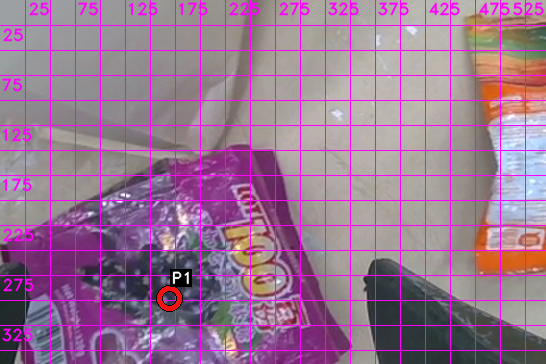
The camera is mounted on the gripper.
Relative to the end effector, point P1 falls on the left.
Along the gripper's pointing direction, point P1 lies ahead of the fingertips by 80 millimeters.
